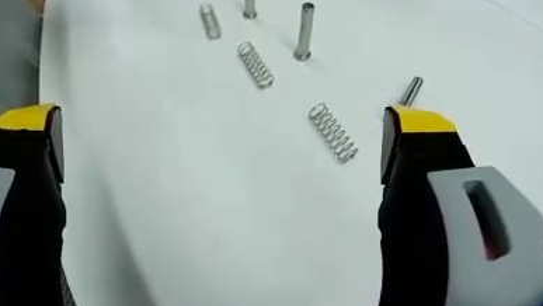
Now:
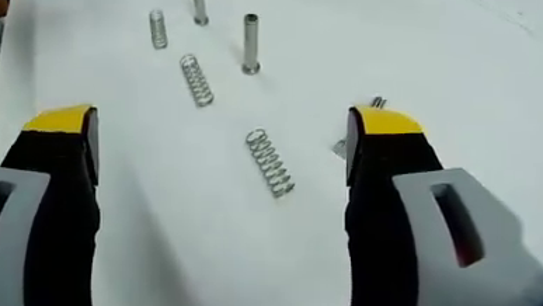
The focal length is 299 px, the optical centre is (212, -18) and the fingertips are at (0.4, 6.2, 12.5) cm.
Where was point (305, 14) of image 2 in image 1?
[345, 10]
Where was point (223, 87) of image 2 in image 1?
[280, 71]
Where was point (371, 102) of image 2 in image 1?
[410, 82]
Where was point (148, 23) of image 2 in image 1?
[198, 16]
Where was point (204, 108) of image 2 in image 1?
[264, 90]
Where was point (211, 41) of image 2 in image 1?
[262, 32]
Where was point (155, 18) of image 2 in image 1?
[205, 12]
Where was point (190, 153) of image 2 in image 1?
[256, 129]
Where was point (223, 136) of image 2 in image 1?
[285, 114]
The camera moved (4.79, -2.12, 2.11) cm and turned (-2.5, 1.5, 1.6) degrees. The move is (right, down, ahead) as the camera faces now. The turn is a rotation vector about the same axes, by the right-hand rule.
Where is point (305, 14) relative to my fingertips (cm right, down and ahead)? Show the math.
Same point in image 1: (345, 10)
Lens distortion: too large to triangulate
Estimated depth ≈ 32.0 cm
Right of the camera ≈ 10.3 cm
Down from the camera ≈ 3.6 cm
Offset = (right, down, depth) - fingertips = (10.3, 3.6, 32.0) - (0.4, 6.2, 12.5) = (9.9, -2.6, 19.5) cm
Between the fingers? no
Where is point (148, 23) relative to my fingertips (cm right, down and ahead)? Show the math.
Same point in image 1: (198, 16)
Lens distortion: small
Corrected for the turn = (198, 16) rotated by (2.5, -1.5, -1.6) degrees = (191, 3)
Parallax in x = 191 - 148 = 43 px
Pixels from centre = 191 - 212 = -21 px
Depth = (focal length × move right - pixels from centre × move ahead) / parallax = (299 × 4.79 - (-21) × 2.11) / 43 = (1432.21 - (-44.31)) / 43 = 1476.52 / 43 = 34.3 cm
Right of the camera ≈ -7.6 cm
Down from the camera ≈ 4.8 cm
Offset = (right, down, depth) - fingertips = (-7.6, 4.8, 34.3) - (0.4, 6.2, 12.5) = (-8.0, -1.4, 21.8) cm
Between the fingers? no
